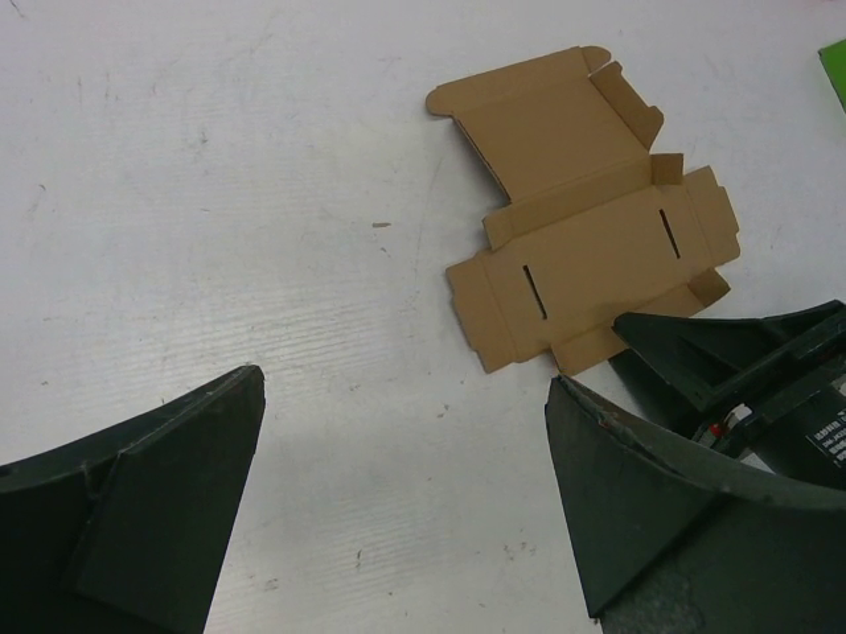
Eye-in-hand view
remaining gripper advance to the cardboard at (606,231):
8.2in
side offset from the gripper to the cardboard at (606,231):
5.3in right
